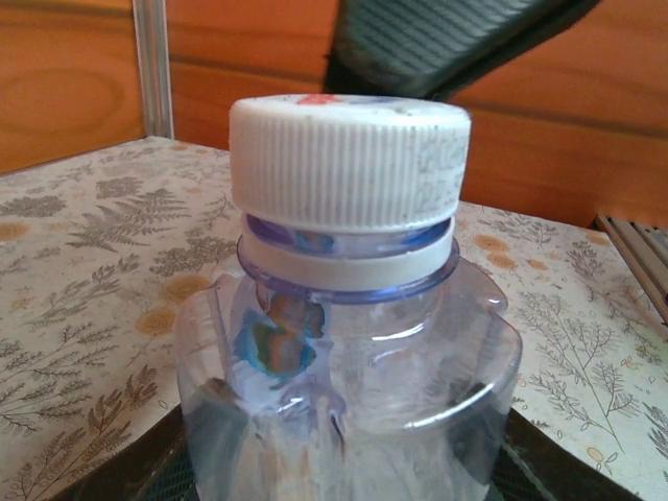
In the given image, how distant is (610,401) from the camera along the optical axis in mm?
265

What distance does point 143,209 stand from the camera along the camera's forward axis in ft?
1.431

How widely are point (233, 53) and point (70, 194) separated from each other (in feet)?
1.113

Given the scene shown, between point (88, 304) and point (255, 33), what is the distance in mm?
492

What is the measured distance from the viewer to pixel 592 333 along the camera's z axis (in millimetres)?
330

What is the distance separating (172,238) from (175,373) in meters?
0.177

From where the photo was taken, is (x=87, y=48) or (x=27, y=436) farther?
(x=87, y=48)

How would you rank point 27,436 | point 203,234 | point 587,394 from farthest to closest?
1. point 203,234
2. point 587,394
3. point 27,436

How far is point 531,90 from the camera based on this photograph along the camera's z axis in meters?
0.533

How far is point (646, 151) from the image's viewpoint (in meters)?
0.528

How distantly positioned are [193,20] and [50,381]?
602 mm

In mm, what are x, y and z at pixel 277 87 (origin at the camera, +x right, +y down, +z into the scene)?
(-90, -254, 636)

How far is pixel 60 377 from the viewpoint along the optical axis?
9.16 inches

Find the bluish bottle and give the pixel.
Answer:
(344, 386)

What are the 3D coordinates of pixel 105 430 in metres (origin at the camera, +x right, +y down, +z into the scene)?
(-0.117, 0.093, 0.207)

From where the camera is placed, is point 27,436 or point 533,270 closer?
point 27,436

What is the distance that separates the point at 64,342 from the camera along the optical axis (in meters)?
0.256

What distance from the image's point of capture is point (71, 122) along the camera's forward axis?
0.590 m
